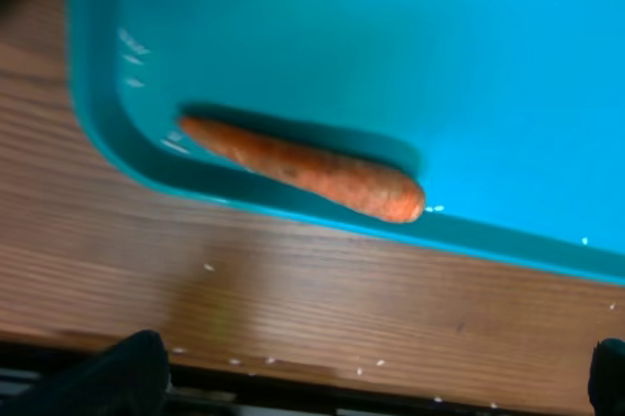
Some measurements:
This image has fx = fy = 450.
In the gripper's forward direction, the gap from the tips to the carrot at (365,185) measures 13.3 cm.
I need to move sideways to line up with the carrot, and the move is 0.7 cm left.
